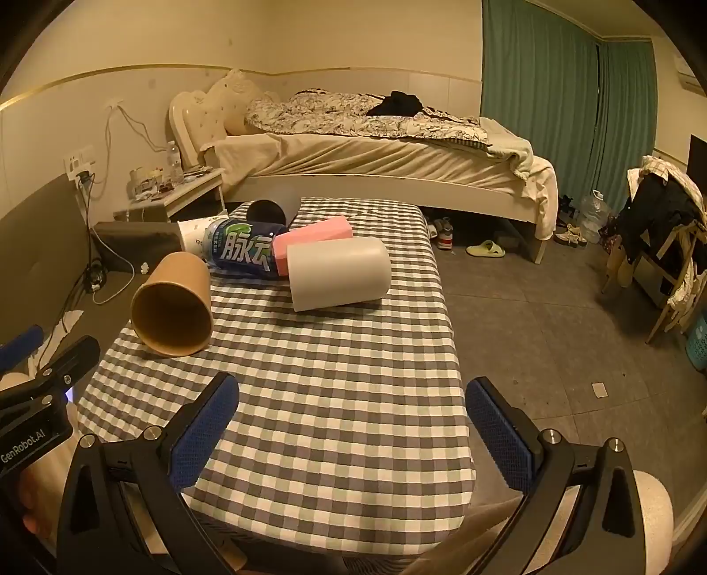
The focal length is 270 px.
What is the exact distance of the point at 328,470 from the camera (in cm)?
16.4

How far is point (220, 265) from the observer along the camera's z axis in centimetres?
32.9

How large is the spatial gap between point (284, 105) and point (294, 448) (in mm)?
1821

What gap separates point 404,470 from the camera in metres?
0.163

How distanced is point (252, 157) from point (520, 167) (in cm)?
134.8

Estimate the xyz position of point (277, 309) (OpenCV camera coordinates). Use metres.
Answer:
(-0.084, 0.014, 0.297)

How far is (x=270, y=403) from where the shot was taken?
0.207 metres

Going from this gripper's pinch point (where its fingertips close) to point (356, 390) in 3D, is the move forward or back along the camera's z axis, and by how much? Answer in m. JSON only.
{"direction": "forward", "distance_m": 0.090}

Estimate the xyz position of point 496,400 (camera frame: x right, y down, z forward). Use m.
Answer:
(0.051, 0.037, 0.083)

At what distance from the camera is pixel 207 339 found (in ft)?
0.796

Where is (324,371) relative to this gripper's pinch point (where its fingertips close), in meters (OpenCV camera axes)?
(-0.026, 0.029, 0.105)

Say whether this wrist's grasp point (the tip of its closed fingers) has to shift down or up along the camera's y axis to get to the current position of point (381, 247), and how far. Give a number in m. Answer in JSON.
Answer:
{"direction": "up", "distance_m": 0.087}

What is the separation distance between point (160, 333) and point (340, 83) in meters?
2.790

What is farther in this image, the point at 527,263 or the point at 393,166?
the point at 527,263

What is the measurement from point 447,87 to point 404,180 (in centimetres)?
177.6

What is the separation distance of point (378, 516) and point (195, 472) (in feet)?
0.439

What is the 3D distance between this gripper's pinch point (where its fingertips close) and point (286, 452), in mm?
103

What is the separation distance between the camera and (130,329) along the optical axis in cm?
25.9

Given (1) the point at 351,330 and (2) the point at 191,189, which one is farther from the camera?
(2) the point at 191,189

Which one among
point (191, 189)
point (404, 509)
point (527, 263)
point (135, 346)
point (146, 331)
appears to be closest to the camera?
point (404, 509)

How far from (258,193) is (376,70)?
1.887m

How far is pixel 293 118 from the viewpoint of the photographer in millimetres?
1322

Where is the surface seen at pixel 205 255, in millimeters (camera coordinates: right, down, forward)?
(-205, -58, 336)

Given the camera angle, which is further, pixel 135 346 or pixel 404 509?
pixel 135 346

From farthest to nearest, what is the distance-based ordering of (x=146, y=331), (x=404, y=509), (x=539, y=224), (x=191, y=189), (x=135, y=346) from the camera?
(x=539, y=224) > (x=191, y=189) > (x=135, y=346) > (x=146, y=331) > (x=404, y=509)

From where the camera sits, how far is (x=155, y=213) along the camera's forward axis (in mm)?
830

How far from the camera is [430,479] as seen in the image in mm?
156
